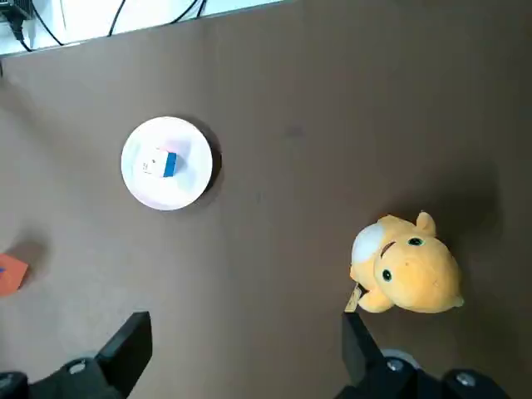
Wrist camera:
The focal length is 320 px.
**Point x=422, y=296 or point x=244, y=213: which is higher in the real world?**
point x=422, y=296

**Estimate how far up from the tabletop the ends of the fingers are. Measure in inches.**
19.3

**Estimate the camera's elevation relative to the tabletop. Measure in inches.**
25.3

